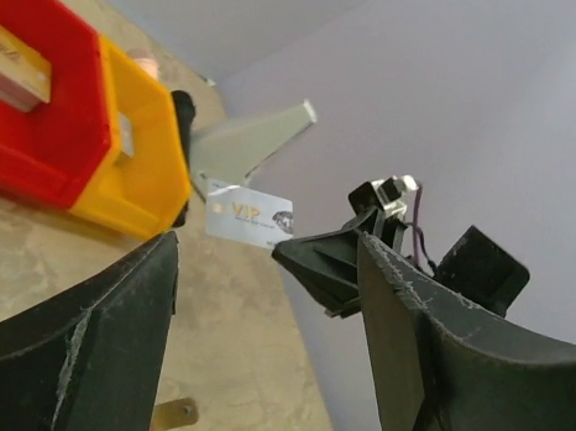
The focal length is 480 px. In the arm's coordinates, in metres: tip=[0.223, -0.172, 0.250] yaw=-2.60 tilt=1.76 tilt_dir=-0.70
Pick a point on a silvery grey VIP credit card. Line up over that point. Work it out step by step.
Silvery grey VIP credit card: at (247, 216)
Where the gripper would land: left of the image
Error right in the image ~ 0.104 m
Error up in the image ~ 0.228 m
Image right, in the arm's axes = (cos(yaw), sin(yaw)) = (cos(-2.60), sin(-2.60)) = (-0.857, -0.516)
Image up, in the arm's axes = (-sin(yaw), cos(yaw)) = (0.516, -0.857)
Move = error right * image right + error up * image up = 0.104 * (-0.857, -0.516) + 0.228 * (0.516, -0.857) = (0.029, -0.249) m
New position = tip + move = (0.223, -0.172) + (0.029, -0.249) = (0.252, -0.421) m
Distance to move = sqrt(0.029**2 + (-0.249)**2) = 0.251 m
Lined up already (within 0.02 m)? 0.251 >= 0.02, so no
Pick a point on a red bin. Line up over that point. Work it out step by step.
Red bin: at (16, 167)
Where the gripper would land: left of the image
Error right in the image ~ -0.035 m (as if seen from straight overhead; perspective puts the point's pixel right of the landing spot)
Error up in the image ~ 0.189 m
Image right, in the arm's axes = (cos(yaw), sin(yaw)) = (cos(-2.60), sin(-2.60)) = (-0.857, -0.516)
Image up, in the arm's axes = (-sin(yaw), cos(yaw)) = (0.516, -0.857)
Move = error right * image right + error up * image up = -0.035 * (-0.857, -0.516) + 0.189 * (0.516, -0.857) = (0.128, -0.144) m
New position = tip + move = (0.223, -0.172) + (0.128, -0.144) = (0.351, -0.316) m
Distance to move = sqrt(0.128**2 + (-0.144)**2) = 0.193 m
Lined up already (within 0.02 m)? 0.193 >= 0.02, so no
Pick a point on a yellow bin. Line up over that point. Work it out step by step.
Yellow bin: at (137, 192)
Where the gripper would land: left of the image
Error right in the image ~ 0.070 m
Error up in the image ~ 0.332 m
Image right, in the arm's axes = (cos(yaw), sin(yaw)) = (cos(-2.60), sin(-2.60)) = (-0.857, -0.516)
Image up, in the arm's axes = (-sin(yaw), cos(yaw)) = (0.516, -0.857)
Move = error right * image right + error up * image up = 0.070 * (-0.857, -0.516) + 0.332 * (0.516, -0.857) = (0.111, -0.321) m
New position = tip + move = (0.223, -0.172) + (0.111, -0.321) = (0.334, -0.493) m
Distance to move = sqrt(0.111**2 + (-0.321)**2) = 0.340 m
Lined up already (within 0.02 m)? 0.340 >= 0.02, so no
